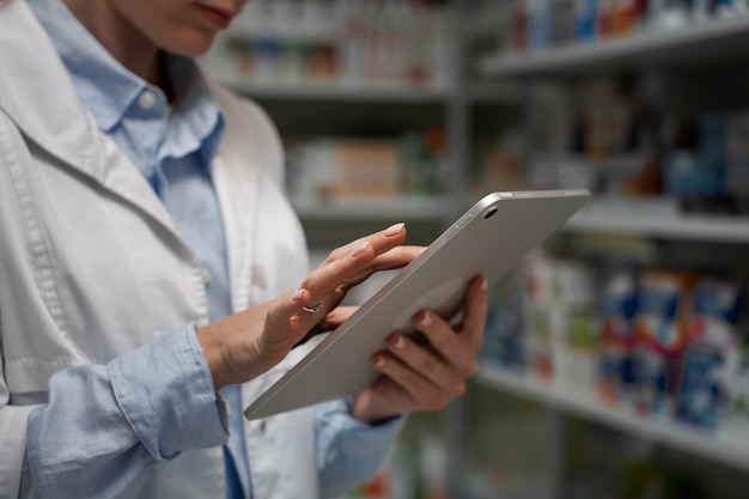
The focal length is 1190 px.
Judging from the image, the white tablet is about 30 cm long.
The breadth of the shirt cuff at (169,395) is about 8 cm.
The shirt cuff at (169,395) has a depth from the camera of 86 cm.
